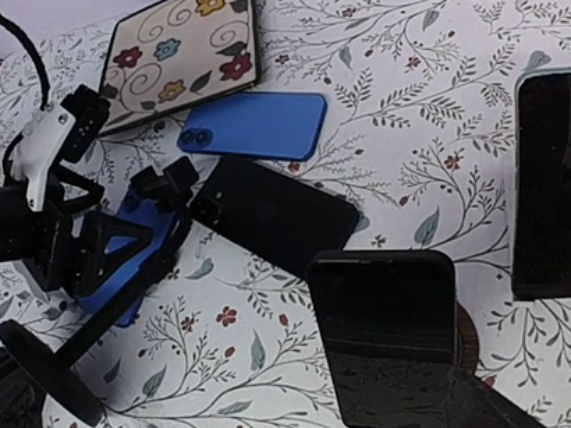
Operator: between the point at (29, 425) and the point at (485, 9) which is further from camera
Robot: the point at (485, 9)
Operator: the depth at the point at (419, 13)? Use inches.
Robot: 17.3 inches
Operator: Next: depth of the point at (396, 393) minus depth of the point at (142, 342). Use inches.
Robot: -5.2 inches
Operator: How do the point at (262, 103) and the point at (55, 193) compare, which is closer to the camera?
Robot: the point at (55, 193)
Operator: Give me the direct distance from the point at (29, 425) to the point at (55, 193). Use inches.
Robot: 10.4 inches
